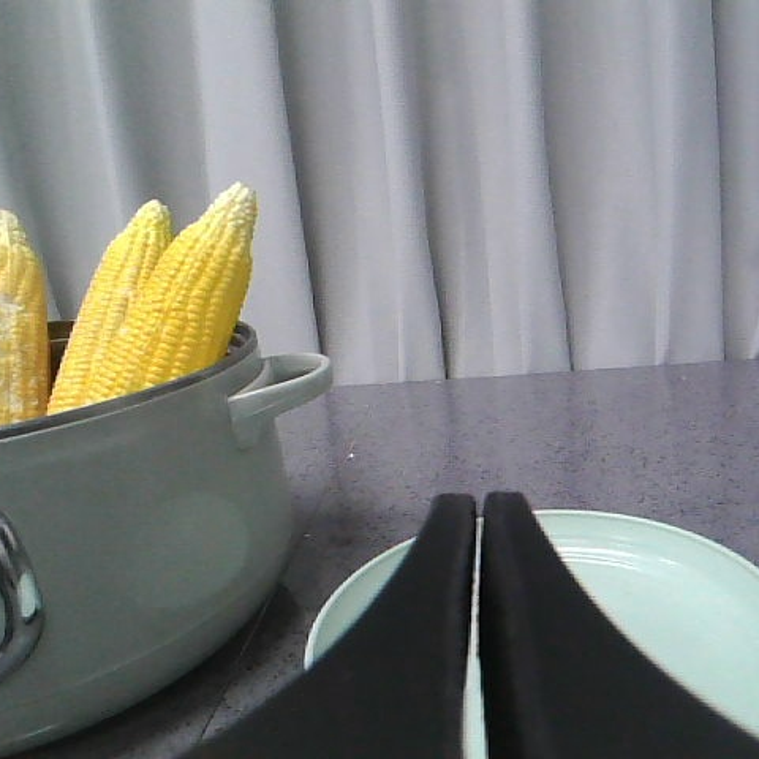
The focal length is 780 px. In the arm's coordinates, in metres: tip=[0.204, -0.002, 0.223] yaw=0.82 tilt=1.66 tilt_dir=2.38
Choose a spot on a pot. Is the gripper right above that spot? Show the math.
Pot: pixel (117, 554)
Spot straight below the gripper: below the image
Offset right in the image ≈ -0.137 m
Offset up in the image ≈ 0.158 m
Image right, in the arm's axes = (cos(yaw), sin(yaw)) = (cos(0.82), sin(0.82)) = (0.682, 0.731)
Image up, in the arm's axes = (-sin(yaw), cos(yaw)) = (-0.731, 0.682)
Move = offset right × image right + offset up × image up = -0.137 × (0.682, 0.731) + 0.158 × (-0.731, 0.682) = (-0.209, 0.008) m
Goal = tip + move = (0.204, -0.002) + (-0.209, 0.008) = (-0.005, 0.006) m
Distance to move = √((-0.209)² + 0.008²) = 0.209 m
Lined up (within 0.02 m)? 0.209 ≥ 0.02, so no
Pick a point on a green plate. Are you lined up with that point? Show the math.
Green plate: pixel (671, 619)
Spot straight below the gripper: below the image
Offset right in the image ≈ 0.082 m
Offset up in the image ≈ 0.197 m
Image right, in the arm's axes = (cos(yaw), sin(yaw)) = (cos(0.82), sin(0.82)) = (0.682, 0.731)
Image up, in the arm's axes = (-sin(yaw), cos(yaw)) = (-0.731, 0.682)
Move = offset right × image right + offset up × image up = 0.082 × (0.682, 0.731) + 0.197 × (-0.731, 0.682) = (-0.088, 0.194) m
Goal = tip + move = (0.204, -0.002) + (-0.088, 0.194) = (0.116, 0.192) m
Distance to move = √((-0.088)² + 0.194²) = 0.213 m
Lined up (within 0.02 m)? 0.213 ≥ 0.02, so no
